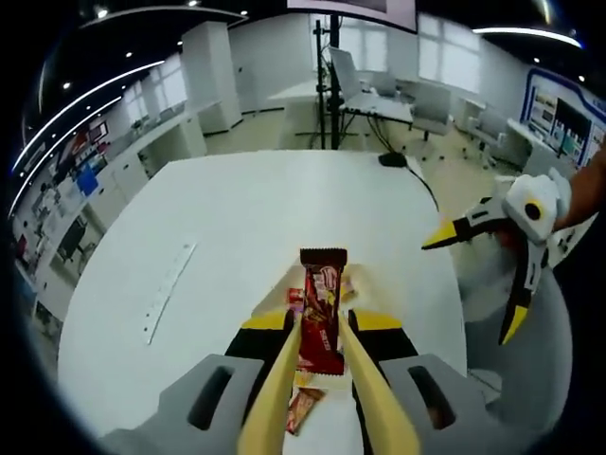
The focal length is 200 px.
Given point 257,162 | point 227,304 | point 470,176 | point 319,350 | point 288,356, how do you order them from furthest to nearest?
point 470,176, point 257,162, point 227,304, point 319,350, point 288,356

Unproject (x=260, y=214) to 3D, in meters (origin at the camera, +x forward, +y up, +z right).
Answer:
(0.476, 0.025, -0.138)

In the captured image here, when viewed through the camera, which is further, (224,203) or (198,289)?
(224,203)

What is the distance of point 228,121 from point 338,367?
4439 mm

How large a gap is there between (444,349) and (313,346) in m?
0.269

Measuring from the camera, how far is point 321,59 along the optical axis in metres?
1.181

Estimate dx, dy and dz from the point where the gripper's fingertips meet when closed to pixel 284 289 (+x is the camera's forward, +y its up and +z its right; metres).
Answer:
(0.190, -0.056, -0.052)

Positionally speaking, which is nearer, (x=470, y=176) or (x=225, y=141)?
(x=470, y=176)

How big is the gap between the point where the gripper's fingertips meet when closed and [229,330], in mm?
248

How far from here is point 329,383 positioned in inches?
8.41

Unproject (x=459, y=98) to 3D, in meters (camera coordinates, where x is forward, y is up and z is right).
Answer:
(2.735, 2.632, 2.958)

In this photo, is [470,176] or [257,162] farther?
[470,176]

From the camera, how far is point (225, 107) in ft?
10.722

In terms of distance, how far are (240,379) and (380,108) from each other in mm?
827

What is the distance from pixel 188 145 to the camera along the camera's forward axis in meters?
2.261

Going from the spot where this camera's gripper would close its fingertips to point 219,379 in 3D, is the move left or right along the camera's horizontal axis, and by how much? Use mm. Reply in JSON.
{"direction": "left", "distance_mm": 31}

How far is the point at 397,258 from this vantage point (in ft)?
1.186

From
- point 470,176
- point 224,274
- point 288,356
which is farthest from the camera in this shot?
point 470,176

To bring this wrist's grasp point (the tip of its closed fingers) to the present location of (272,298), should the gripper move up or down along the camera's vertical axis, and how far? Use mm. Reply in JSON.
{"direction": "down", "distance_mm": 66}

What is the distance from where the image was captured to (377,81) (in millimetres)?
3148

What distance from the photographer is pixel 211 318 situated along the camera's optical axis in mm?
294

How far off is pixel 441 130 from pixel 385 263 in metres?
2.378

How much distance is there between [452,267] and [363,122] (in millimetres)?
2567

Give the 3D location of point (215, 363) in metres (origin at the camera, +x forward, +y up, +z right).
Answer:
(0.053, -0.051, -0.038)

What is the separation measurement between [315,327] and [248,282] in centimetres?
27.4

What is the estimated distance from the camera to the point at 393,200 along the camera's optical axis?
48.0 cm

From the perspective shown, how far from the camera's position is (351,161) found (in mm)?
628
